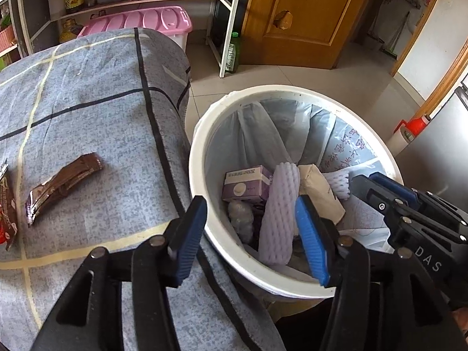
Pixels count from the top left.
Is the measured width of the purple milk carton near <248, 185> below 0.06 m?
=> yes
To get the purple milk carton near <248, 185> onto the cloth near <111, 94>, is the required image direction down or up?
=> up
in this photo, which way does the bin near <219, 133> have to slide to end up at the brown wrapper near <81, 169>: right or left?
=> left
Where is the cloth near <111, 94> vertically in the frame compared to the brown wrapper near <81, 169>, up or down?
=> up
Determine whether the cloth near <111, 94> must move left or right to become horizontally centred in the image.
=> right
